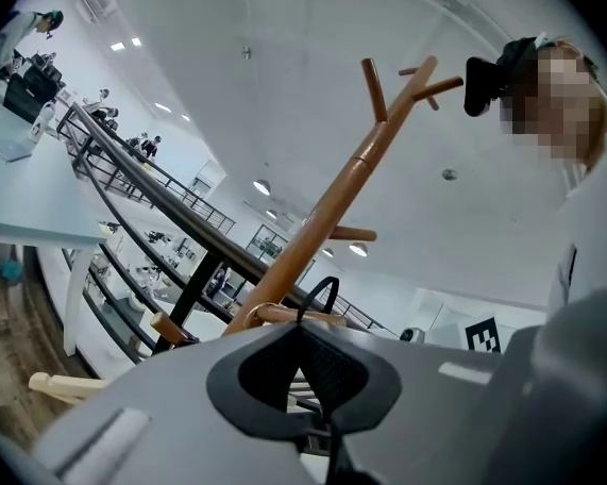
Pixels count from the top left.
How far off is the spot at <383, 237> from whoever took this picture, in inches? 168.8 in.
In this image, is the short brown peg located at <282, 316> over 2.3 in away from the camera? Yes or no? Yes.
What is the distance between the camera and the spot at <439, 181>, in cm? 210.7 cm.
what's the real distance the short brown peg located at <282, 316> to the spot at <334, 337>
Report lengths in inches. 2.8 in.
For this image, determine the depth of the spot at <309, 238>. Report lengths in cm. 16.2 cm.
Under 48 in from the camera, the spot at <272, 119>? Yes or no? No.
